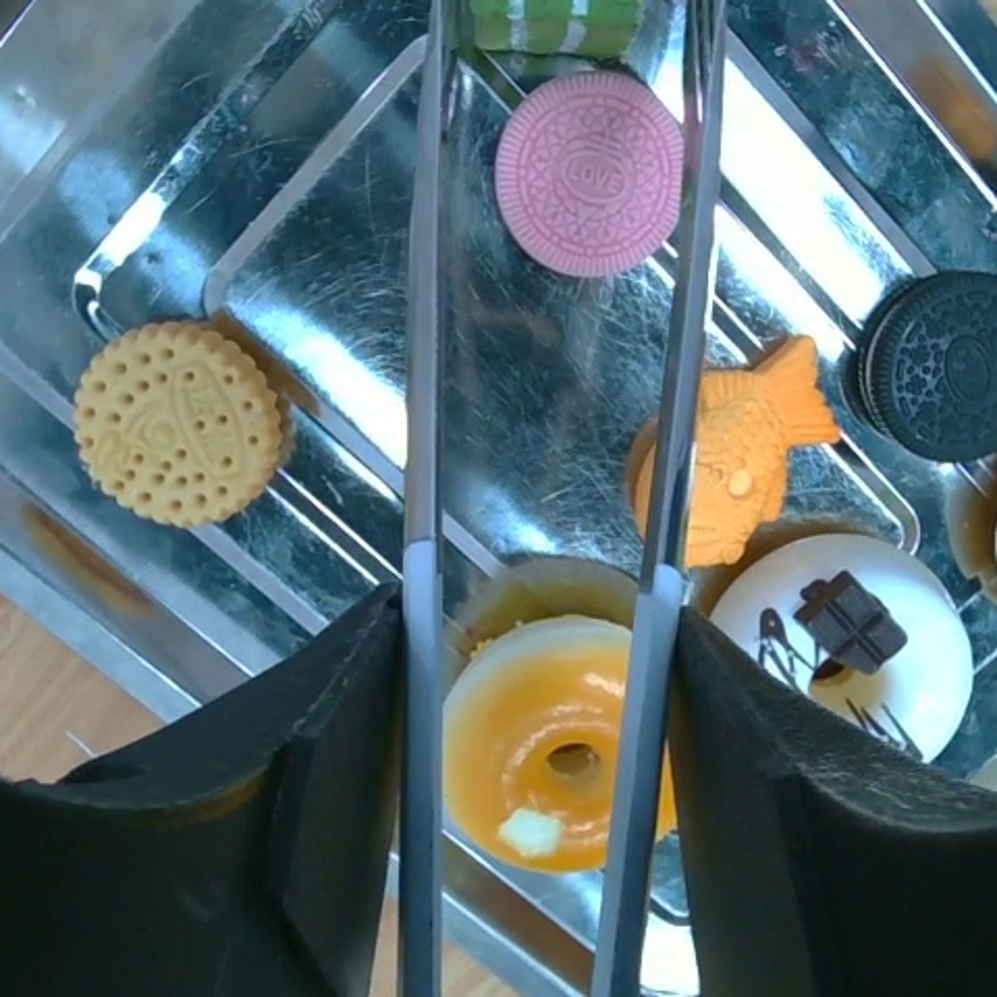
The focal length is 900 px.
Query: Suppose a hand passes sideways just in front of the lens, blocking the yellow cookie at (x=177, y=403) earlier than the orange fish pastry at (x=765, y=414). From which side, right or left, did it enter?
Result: left
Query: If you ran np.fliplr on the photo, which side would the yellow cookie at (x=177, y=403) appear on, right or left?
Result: right
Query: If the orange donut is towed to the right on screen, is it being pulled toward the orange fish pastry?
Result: yes
